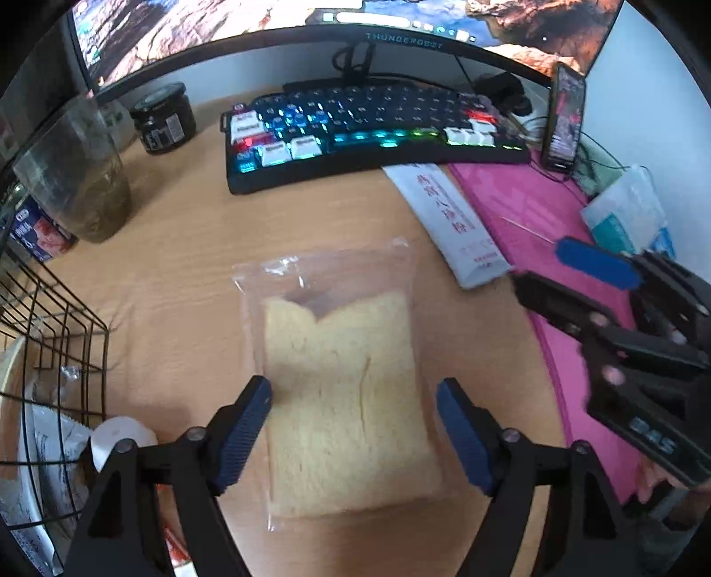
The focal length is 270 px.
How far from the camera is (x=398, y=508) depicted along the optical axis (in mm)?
116

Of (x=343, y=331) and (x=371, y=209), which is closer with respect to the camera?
(x=343, y=331)

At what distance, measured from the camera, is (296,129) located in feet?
0.618

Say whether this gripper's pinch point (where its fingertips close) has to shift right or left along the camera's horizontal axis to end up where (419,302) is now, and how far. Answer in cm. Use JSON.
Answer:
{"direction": "right", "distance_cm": 4.2}

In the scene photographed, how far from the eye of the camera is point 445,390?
0.339ft

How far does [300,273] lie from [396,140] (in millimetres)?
142

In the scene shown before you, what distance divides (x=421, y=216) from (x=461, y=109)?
0.164 m

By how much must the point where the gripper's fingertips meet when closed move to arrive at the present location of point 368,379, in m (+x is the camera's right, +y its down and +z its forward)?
(0.009, 0.005, 0.006)

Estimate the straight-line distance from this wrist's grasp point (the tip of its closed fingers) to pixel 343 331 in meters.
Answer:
0.024

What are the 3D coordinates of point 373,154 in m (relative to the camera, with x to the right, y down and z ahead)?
(0.016, -0.118, 0.196)

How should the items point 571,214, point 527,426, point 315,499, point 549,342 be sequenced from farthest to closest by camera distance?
1. point 571,214
2. point 549,342
3. point 527,426
4. point 315,499

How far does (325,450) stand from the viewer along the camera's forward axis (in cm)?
12.1

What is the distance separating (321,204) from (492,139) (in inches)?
7.51

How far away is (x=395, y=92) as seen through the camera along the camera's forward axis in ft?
0.709

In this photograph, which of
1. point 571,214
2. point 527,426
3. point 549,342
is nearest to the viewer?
point 527,426

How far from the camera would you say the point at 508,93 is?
263 millimetres

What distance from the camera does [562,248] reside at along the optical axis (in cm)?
12.7

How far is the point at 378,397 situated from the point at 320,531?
8.5cm

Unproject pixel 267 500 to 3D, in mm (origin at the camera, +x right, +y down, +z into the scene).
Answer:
(-46, 107, 112)

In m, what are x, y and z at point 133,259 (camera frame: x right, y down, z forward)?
(-0.170, -0.033, 0.159)

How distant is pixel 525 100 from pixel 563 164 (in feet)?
0.385

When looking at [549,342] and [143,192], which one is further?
[143,192]

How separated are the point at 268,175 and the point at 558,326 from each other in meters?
0.205

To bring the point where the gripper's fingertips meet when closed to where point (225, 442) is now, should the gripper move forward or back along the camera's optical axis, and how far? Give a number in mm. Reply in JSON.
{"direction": "back", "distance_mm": 60}

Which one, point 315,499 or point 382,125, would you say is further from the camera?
point 382,125

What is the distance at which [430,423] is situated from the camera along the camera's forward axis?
0.133 metres

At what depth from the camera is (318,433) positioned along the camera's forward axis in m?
0.123
